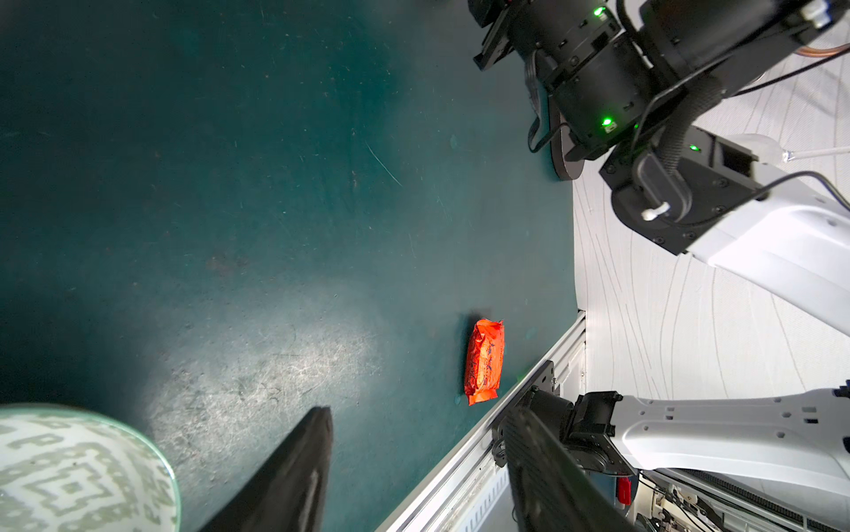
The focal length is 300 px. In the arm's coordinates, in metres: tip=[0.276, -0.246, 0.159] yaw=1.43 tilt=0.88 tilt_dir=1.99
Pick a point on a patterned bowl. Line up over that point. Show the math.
Patterned bowl: at (86, 475)
Spot straight below the gripper: (262, 331)
Error right in the image ≈ -0.079 m
Error up in the image ≈ -0.043 m
Image right, in the arm's axes = (cos(yaw), sin(yaw)) = (cos(1.43), sin(1.43)) = (0.140, 0.990)
Image up, in the arm's axes = (-sin(yaw), cos(yaw)) = (-0.990, 0.140)
Move = error right × image right + error up × image up = -0.079 × (0.140, 0.990) + (-0.043) × (-0.990, 0.140) = (0.032, -0.084) m
Goal = tip + move = (0.276, -0.246) + (0.032, -0.084) = (0.308, -0.330) m
Length of the move = √(0.032² + (-0.084)²) = 0.090 m
Lined up before moving (within 0.02 m)? 0.090 ≥ 0.02, so no
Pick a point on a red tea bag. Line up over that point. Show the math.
Red tea bag: at (485, 353)
Spot straight below the gripper: (262, 331)
Error right in the image ≈ 0.232 m
Error up in the image ≈ -0.066 m
Image right, in the arm's axes = (cos(yaw), sin(yaw)) = (cos(1.43), sin(1.43)) = (0.140, 0.990)
Image up, in the arm's axes = (-sin(yaw), cos(yaw)) = (-0.990, 0.140)
Move = error right × image right + error up × image up = 0.232 × (0.140, 0.990) + (-0.066) × (-0.990, 0.140) = (0.098, 0.220) m
Goal = tip + move = (0.276, -0.246) + (0.098, 0.220) = (0.374, -0.026) m
Length of the move = √(0.098² + 0.220²) = 0.241 m
Lined up before moving (within 0.02 m)? 0.241 ≥ 0.02, so no
